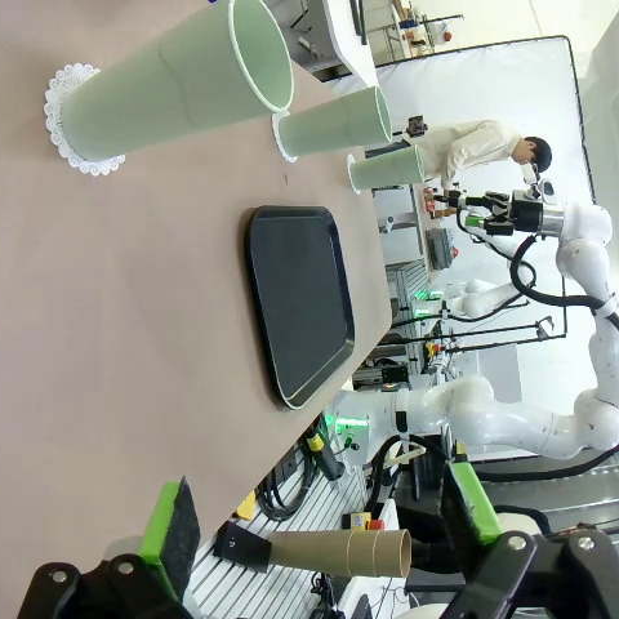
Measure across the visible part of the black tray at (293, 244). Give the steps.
True span: about 28.0 cm
Edges: (285, 208), (318, 388)
Span in the image = sqrt((318 - 285)^2 + (388 - 208)^2) = 183 px
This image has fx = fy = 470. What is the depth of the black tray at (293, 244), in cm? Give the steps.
Distance from the camera = focal length * true span / span in the image = 470 * 28.0 / 183 = 71.9 cm
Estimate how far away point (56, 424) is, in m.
0.263
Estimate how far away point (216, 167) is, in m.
0.511
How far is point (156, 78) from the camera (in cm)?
24.8
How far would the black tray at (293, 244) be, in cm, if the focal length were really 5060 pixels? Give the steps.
Distance from the camera = focal length * true span / span in the image = 5060 * 28.0 / 183 = 774.2 cm
